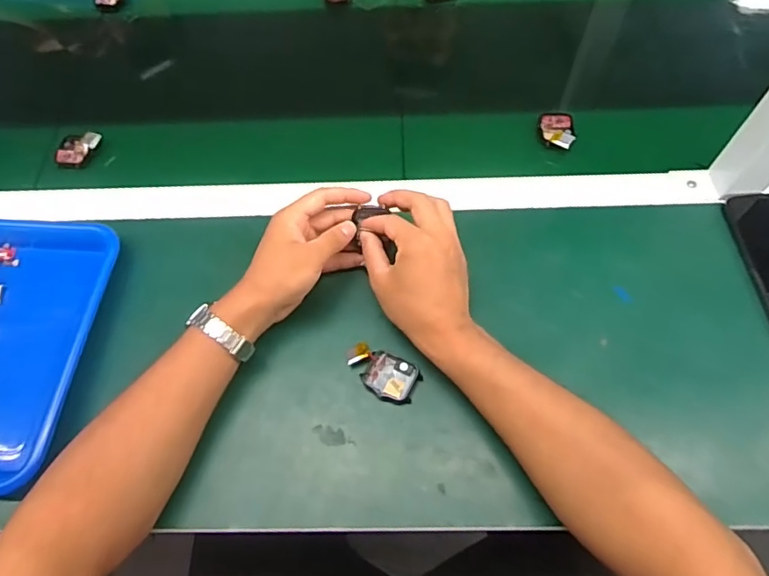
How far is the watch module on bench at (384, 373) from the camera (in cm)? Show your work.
Edges: (347, 360), (414, 388)
Actual span: about 6.3 cm
Span in pixels = sqrt((414 - 347)^2 + (388 - 360)^2) = 73 px
Focal length: about 520 px
Distance = focal length * actual span / span in pixels = 520 * 6.3 / 73 = 44.9 cm
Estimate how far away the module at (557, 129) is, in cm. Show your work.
Edges: (538, 131), (574, 131)
Actual span: about 3.9 cm
Span in pixels = 574 - 538 = 36 px
Distance = focal length * actual span / span in pixels = 520 * 3.9 / 36 = 56.3 cm
